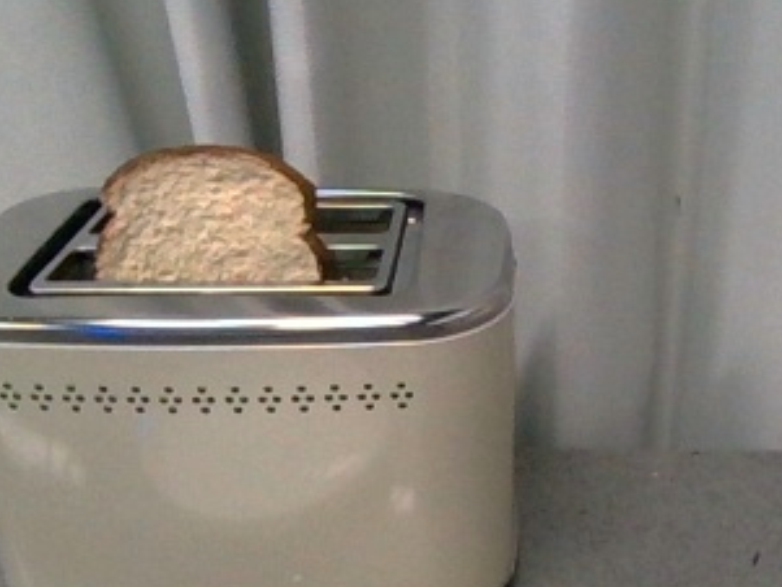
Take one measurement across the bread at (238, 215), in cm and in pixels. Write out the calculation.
Physical span ≈ 8.7 cm
Opposite edges: (110, 215), (313, 215)
Apparent span = 313 − 110 = 203 px
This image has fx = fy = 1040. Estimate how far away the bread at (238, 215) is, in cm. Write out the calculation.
Depth = focal length × physical span / apparent span = 1040 × 8.7 / 203 = 44.6 cm
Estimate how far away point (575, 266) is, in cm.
61.0
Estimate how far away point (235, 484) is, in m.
0.44
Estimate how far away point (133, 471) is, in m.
0.44
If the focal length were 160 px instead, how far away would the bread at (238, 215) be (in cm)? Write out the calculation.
Depth = focal length × physical span / apparent span = 160 × 8.7 / 203 = 6.9 cm
